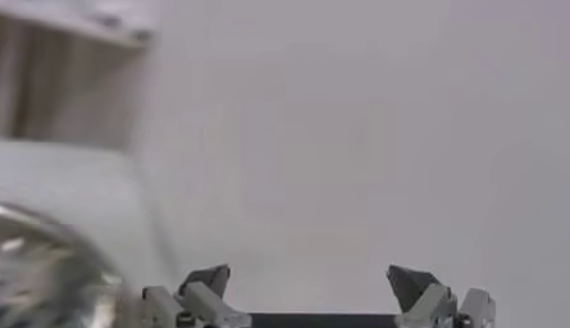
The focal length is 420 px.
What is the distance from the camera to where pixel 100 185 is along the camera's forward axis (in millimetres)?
772

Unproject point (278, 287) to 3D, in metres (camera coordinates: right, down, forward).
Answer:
(-0.007, 0.142, 0.477)

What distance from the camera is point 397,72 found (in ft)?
1.23

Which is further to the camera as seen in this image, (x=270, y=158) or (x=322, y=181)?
(x=270, y=158)

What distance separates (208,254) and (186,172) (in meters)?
0.15

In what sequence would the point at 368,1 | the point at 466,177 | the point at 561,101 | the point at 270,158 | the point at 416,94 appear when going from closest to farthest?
1. the point at 561,101
2. the point at 466,177
3. the point at 416,94
4. the point at 368,1
5. the point at 270,158

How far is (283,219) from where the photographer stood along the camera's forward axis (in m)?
0.48

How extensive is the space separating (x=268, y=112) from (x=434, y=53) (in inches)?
8.84

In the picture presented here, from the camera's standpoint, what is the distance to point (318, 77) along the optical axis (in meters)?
0.46

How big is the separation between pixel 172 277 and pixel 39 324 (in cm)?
31.7

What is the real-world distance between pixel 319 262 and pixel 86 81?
1.00m

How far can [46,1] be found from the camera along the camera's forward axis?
2.527ft

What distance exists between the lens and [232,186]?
1.880 ft

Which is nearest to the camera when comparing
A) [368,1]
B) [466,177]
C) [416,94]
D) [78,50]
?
[466,177]

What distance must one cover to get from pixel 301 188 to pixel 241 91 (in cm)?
18.6

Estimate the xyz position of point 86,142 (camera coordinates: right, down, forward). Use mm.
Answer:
(-532, -56, 1129)

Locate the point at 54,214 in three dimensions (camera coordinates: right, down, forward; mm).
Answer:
(-369, 81, 671)

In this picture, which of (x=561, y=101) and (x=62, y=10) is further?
(x=62, y=10)

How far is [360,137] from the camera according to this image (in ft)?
1.31

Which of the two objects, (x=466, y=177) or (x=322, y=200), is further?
(x=322, y=200)

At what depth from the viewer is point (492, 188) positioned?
0.992ft

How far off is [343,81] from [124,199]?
1.692ft

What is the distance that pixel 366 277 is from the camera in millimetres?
381
